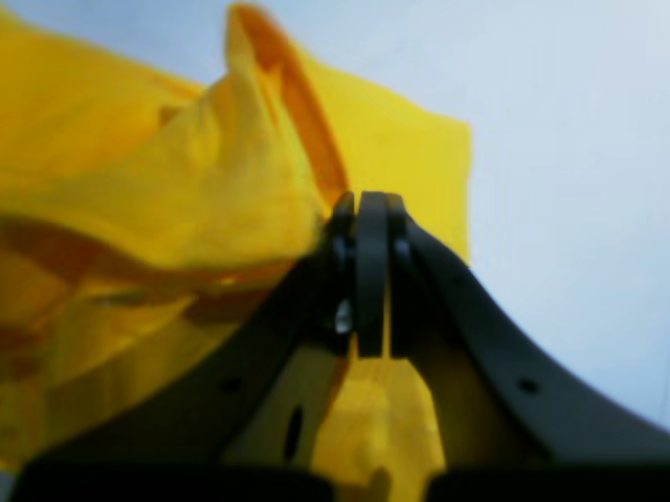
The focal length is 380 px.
- Quick one: point column 541, row 312 or point column 666, row 197, which is farther out from the camera?
= point column 666, row 197
- Please give distance of point column 659, row 415 from point column 477, row 144. In centimetres, please.
= 26.6
- How far back from the lens is point column 523, row 356, in centimetres?
= 5.9
- At what distance from the camera does point column 659, row 415 appear, in centimetres?
= 27.7
- is point column 477, row 144 closer than 50 cm to the camera
(Y/N)
= Y
- How much distance separates the camera from point column 488, row 275, in centimetres?
= 22.7
- In this photo, does point column 382, row 67 lie less than 48 cm from the point the shot was taken from? (Y/N)
= Y
